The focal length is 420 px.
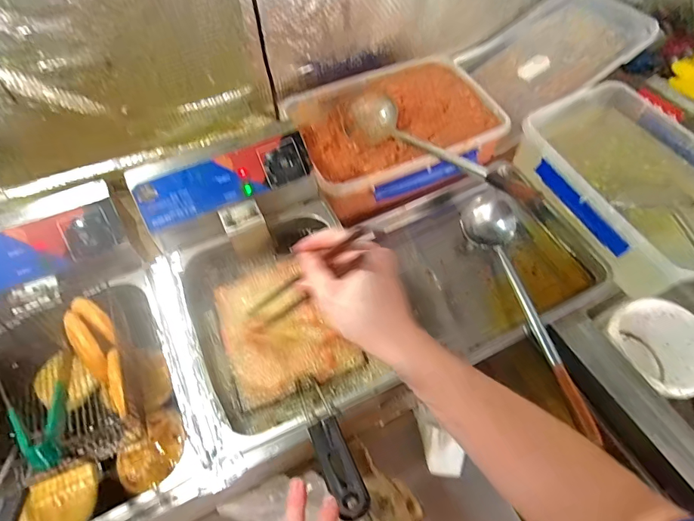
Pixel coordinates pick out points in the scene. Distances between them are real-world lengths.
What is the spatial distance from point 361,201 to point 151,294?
15.49 inches

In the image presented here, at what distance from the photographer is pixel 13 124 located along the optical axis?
2.332 ft

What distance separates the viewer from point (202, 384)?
1.783 feet

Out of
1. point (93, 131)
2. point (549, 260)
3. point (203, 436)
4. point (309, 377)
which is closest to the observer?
point (203, 436)

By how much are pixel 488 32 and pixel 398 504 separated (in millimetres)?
1014

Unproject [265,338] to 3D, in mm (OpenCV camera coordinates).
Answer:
(-114, 109, 588)

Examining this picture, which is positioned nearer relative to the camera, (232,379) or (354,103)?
(232,379)

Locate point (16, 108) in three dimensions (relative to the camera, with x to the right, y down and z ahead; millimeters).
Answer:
(-545, -251, 692)

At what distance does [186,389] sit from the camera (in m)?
0.539

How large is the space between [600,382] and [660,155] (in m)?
0.462

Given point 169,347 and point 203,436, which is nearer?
point 203,436

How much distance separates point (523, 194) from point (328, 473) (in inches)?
19.68

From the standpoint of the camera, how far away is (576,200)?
0.786 m

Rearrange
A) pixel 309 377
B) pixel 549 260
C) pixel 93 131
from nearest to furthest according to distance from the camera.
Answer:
pixel 309 377 → pixel 93 131 → pixel 549 260

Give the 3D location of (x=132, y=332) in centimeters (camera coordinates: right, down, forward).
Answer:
(-31.0, 10.4, 60.6)

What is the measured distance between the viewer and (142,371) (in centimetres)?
59.3

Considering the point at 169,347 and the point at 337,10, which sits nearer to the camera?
the point at 169,347

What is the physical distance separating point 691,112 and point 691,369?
20.60 inches

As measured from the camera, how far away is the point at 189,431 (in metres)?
0.512

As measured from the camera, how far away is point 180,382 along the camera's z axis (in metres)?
0.545

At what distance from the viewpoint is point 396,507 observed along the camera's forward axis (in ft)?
1.918

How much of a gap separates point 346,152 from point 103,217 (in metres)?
0.485

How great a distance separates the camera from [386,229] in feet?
2.800
